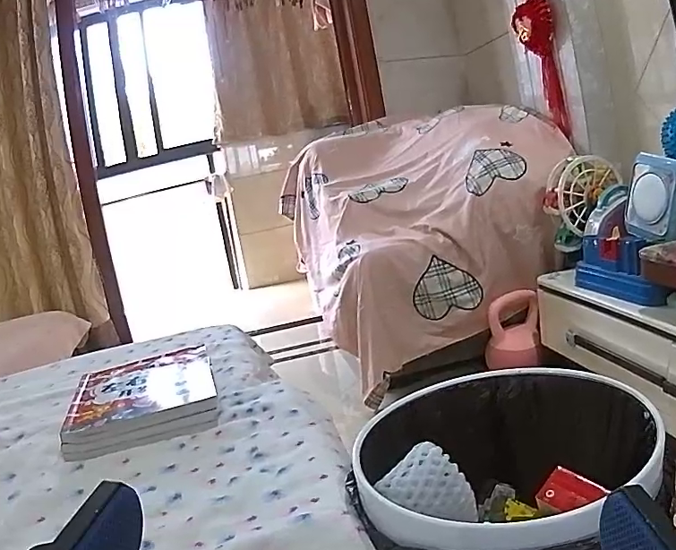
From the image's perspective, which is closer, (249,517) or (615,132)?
(249,517)

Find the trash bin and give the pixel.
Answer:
(647, 474)

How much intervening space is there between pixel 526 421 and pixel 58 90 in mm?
2444

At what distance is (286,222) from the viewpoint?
149.61 inches

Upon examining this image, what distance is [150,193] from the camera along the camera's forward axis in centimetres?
375.6

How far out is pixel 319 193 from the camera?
6.878ft

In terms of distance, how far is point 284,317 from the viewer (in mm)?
3000

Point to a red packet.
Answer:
(571, 487)

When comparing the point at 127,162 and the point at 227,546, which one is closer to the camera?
the point at 227,546

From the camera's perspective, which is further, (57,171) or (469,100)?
(469,100)

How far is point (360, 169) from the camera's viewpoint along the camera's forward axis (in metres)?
2.082

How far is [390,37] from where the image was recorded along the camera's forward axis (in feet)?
7.886

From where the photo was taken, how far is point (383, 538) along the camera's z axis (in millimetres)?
277

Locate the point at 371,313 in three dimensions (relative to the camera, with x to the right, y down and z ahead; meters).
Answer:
(0.093, 0.106, 1.543)

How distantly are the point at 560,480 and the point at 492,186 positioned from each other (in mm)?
1306

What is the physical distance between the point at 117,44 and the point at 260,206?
1638mm

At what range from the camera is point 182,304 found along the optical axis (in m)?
3.607

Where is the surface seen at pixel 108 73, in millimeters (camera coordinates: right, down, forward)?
(-1657, -1477, 3567)

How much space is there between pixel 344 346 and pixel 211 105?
8.771ft
